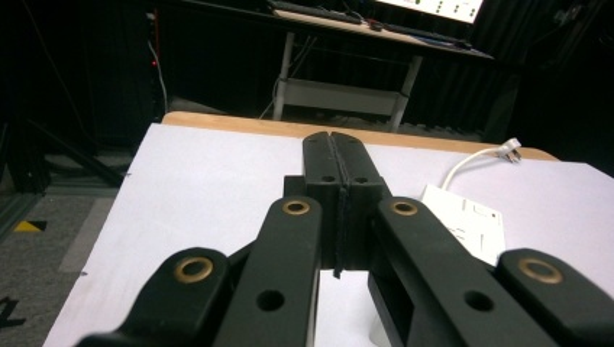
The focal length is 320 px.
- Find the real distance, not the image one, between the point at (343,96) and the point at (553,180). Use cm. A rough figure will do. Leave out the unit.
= 156
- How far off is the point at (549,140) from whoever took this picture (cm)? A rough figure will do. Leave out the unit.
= 140
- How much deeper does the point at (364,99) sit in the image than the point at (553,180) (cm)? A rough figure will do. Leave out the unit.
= 149
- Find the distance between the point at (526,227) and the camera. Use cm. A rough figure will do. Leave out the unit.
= 39
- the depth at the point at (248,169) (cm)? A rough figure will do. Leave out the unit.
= 38
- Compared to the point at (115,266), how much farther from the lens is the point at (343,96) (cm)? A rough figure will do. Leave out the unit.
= 178
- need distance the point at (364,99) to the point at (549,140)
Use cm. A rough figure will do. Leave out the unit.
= 102
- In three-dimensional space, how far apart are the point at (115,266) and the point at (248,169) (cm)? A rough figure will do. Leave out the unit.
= 18
